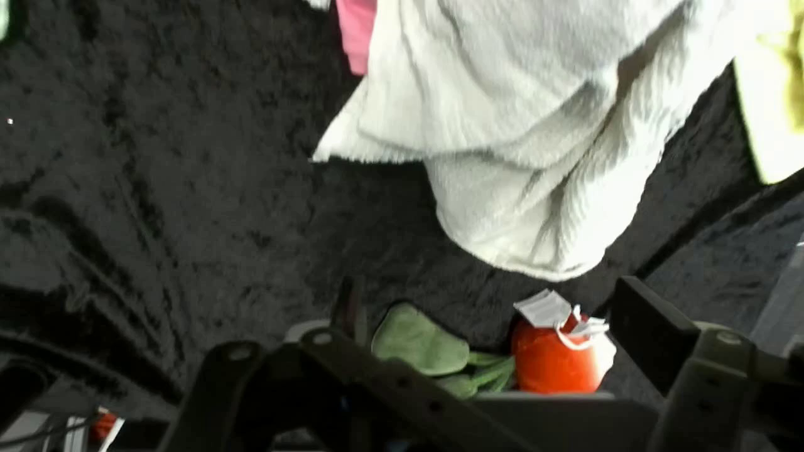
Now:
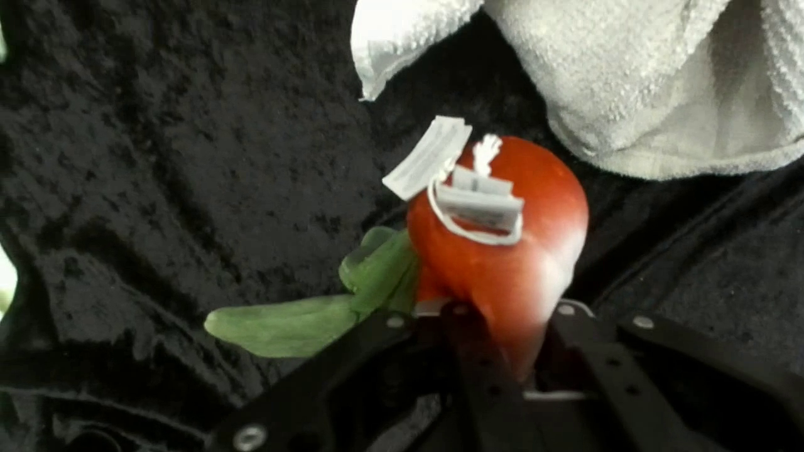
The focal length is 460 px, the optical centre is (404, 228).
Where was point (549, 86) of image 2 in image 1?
[441, 198]
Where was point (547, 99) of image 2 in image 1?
[438, 202]
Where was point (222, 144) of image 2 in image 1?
[187, 160]
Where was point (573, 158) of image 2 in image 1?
[446, 236]
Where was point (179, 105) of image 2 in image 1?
[157, 121]
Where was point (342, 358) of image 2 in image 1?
on the gripper
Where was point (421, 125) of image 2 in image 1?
[348, 188]
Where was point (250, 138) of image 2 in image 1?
[213, 162]
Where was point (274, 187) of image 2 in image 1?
[224, 204]
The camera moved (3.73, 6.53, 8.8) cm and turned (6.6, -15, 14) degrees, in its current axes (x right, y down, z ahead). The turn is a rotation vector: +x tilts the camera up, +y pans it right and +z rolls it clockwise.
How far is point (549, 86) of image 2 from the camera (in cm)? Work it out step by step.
In image 1: (441, 198)
Lens distortion: small
Corrected for the turn = (441, 198) rotated by (-6.6, 15, -14) degrees = (564, 227)
Disparity in y = 227 − 86 = 141 px
Pixels from centre = 227 − 228 = -1 px
Depth = (focal length × move down − pixels from centre × move ahead) ÷ disparity = (460 × 6.53 − (-1) × 8.8) ÷ 141 = (3003.8 − (-8.8)) ÷ 141 = 3012.6 ÷ 141 = 21.4 cm
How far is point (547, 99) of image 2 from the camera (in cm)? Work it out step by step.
In image 1: (438, 202)
Lens distortion: small
Corrected for the turn = (438, 202) rotated by (-6.6, 15, -14) degrees = (562, 232)
Disparity in y = 232 − 99 = 133 px
Pixels from centre = 232 − 228 = 4 px
Depth = (focal length × move down − pixels from centre × move ahead) ÷ disparity = (460 × 6.53 − 4 × 8.8) ÷ 133 = (3003.8 − 35.2) ÷ 133 = 2968.6 ÷ 133 = 22.3 cm
